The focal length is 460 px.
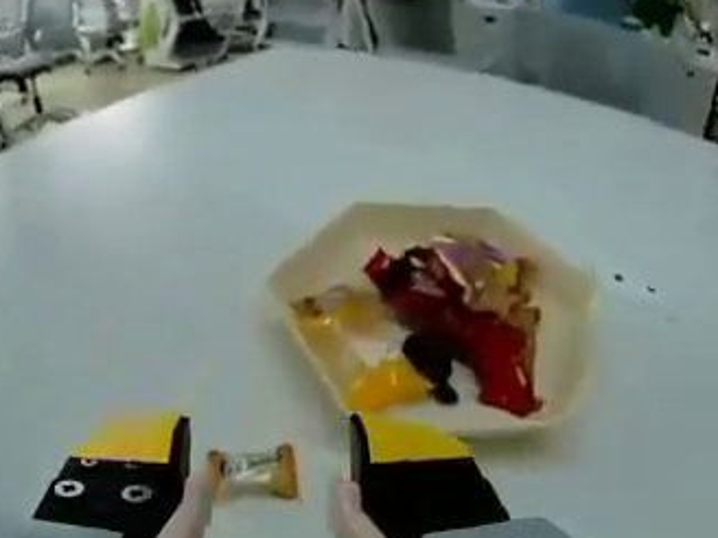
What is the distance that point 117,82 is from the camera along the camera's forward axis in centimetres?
315.1

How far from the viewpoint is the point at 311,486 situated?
0.206 metres

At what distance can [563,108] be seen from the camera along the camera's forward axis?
2.370 ft

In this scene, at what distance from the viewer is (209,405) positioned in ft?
0.773

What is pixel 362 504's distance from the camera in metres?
0.079

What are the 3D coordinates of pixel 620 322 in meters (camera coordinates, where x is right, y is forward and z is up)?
(0.200, 0.312, -0.047)

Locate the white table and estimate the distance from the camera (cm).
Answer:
(3, 313), 25.6 cm

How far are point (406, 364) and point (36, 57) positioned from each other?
2.712 metres

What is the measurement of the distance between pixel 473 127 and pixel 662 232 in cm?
29.4

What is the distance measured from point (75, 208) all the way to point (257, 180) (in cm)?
17.9

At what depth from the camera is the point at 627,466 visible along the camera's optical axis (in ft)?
0.711

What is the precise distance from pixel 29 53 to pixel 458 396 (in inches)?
113.19

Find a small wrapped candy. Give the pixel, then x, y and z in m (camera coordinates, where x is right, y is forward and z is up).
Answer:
(259, 473), at (-0.043, 0.201, -0.098)

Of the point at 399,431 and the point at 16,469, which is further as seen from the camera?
the point at 16,469

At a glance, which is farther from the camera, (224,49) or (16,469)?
(224,49)

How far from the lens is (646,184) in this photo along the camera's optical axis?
0.510 m

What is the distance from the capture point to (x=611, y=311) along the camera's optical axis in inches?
12.63

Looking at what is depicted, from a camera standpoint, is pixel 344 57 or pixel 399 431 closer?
pixel 399 431

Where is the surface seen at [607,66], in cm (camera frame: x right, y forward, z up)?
(56.3, 83.8, 40.6)
